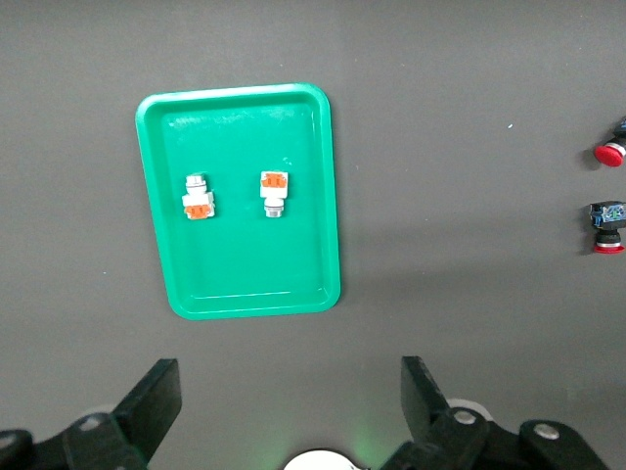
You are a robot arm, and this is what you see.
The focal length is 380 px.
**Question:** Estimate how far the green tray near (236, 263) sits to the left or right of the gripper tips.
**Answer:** The arm's lateral step to align the jaws with the green tray near (236, 263) is 0.115 meters left.

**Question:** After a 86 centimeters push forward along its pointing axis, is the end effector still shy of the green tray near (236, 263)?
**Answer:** No.

